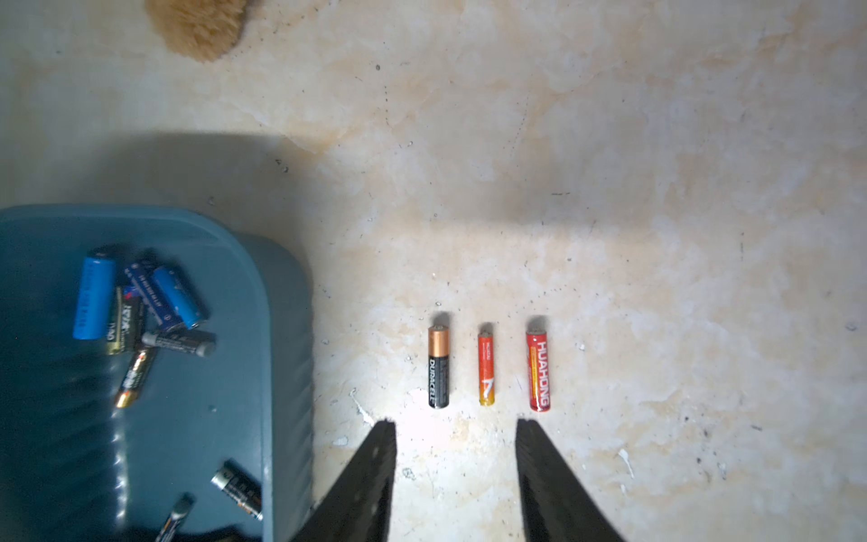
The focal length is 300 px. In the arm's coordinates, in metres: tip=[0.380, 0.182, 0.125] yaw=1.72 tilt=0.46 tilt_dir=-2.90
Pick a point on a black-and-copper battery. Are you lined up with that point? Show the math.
Black-and-copper battery: pixel (438, 332)
Going straight down, the gripper lands at: (455, 346)
Error right in the image ≈ -0.011 m
Error up in the image ≈ 0.012 m
Image right, in the arm's axes = (cos(yaw), sin(yaw)) = (cos(1.72), sin(1.72)) = (-0.149, 0.989)
Image up, in the arm's axes = (-sin(yaw), cos(yaw)) = (-0.989, -0.149)
Move = error right · image right + error up · image up = -0.011 · (-0.149, 0.989) + 0.012 · (-0.989, -0.149) = (-0.010, -0.013) m
Target = tip + move = (0.380, 0.182) + (-0.010, -0.013) = (0.370, 0.169) m
Distance to move = √((-0.010)² + (-0.013)²) = 0.016 m
Lined up (within 0.02 m)? 0.016 < 0.02, so yes
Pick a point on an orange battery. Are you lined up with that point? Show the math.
Orange battery: pixel (486, 339)
Going straight down, the gripper lands at: (455, 346)
Error right in the image ≈ 0.019 m
Error up in the image ≈ 0.007 m
Image right, in the arm's axes = (cos(yaw), sin(yaw)) = (cos(1.72), sin(1.72)) = (-0.149, 0.989)
Image up, in the arm's axes = (-sin(yaw), cos(yaw)) = (-0.989, -0.149)
Move = error right · image right + error up · image up = 0.019 · (-0.149, 0.989) + 0.007 · (-0.989, -0.149) = (-0.010, 0.018) m
Target = tip + move = (0.380, 0.182) + (-0.010, 0.018) = (0.370, 0.200) m
Distance to move = √((-0.010)² + 0.018²) = 0.021 m
Lined up (within 0.02 m)? 0.021 ≥ 0.02, so no
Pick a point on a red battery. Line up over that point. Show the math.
Red battery: pixel (537, 337)
Going straight down, the gripper lands at: (455, 346)
Error right in the image ≈ 0.051 m
Error up in the image ≈ 0.010 m
Image right, in the arm's axes = (cos(yaw), sin(yaw)) = (cos(1.72), sin(1.72)) = (-0.149, 0.989)
Image up, in the arm's axes = (-sin(yaw), cos(yaw)) = (-0.989, -0.149)
Move = error right · image right + error up · image up = 0.051 · (-0.149, 0.989) + 0.010 · (-0.989, -0.149) = (-0.017, 0.049) m
Target = tip + move = (0.380, 0.182) + (-0.017, 0.049) = (0.363, 0.231) m
Distance to move = √((-0.017)² + 0.049²) = 0.052 m
Lined up to begin with (within 0.02 m)? 0.052 ≥ 0.02, so no
